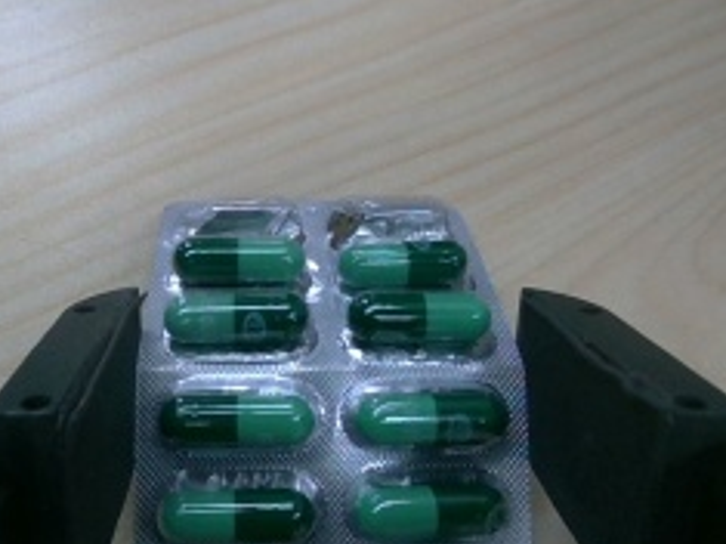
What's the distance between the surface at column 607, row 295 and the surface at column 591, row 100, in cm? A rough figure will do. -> 5 centimeters.
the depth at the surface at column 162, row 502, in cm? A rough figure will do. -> 8 centimeters.
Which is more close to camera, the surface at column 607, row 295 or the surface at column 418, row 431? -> The surface at column 418, row 431.
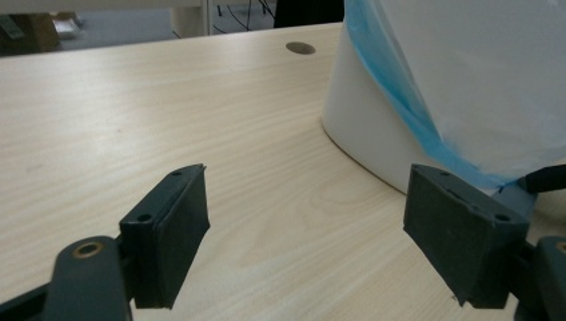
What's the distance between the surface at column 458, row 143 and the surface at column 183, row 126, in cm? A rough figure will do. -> 23 centimeters.
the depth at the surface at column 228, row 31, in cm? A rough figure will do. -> 194 centimeters.
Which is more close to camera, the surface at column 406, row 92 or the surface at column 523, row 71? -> The surface at column 523, row 71.
